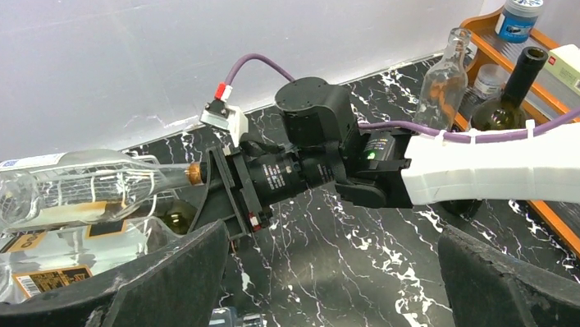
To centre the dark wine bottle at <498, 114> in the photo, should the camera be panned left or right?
right
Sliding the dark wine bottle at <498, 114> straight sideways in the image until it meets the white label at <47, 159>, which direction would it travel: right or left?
left
